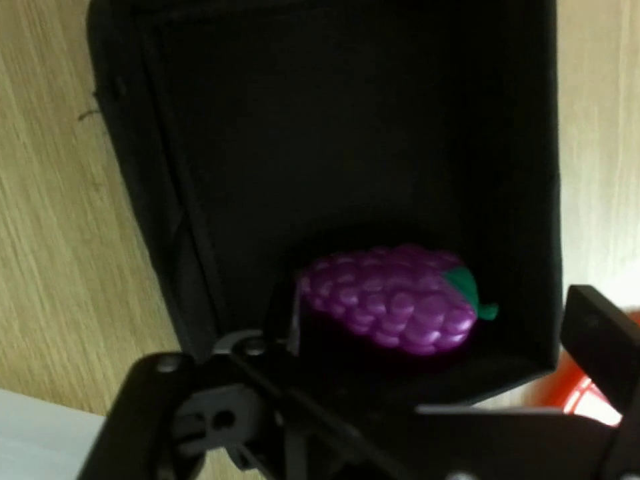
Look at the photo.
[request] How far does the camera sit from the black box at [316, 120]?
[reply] 8.2in.
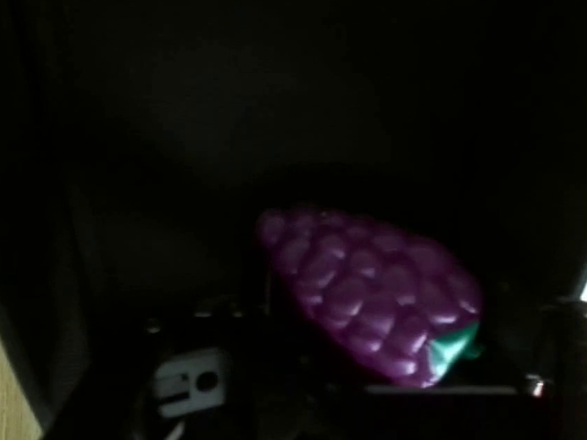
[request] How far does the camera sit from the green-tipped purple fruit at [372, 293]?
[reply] 5.4in.
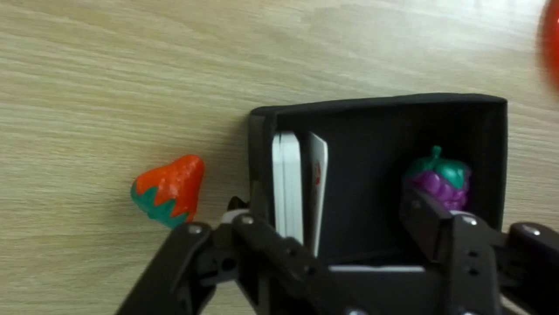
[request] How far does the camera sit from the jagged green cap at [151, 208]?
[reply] 7.7in.
